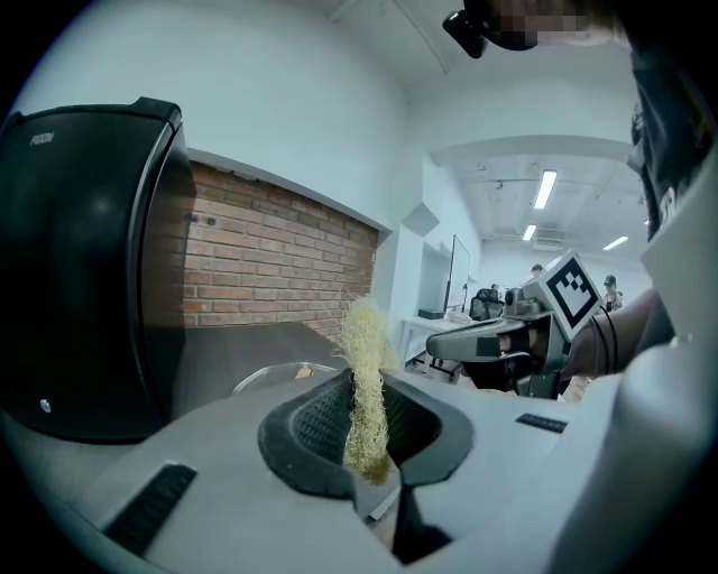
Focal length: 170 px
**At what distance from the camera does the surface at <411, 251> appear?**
134.6 cm.

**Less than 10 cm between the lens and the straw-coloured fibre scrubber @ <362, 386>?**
Yes.

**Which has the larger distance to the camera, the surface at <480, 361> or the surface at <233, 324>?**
The surface at <233, 324>.

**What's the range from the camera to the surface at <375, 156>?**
100.4 cm.

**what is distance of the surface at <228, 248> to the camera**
61.3 cm.

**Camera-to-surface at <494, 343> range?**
14.0 cm.

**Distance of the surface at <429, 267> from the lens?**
181.3 cm.

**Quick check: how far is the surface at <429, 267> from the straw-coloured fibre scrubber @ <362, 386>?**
191.0 cm.

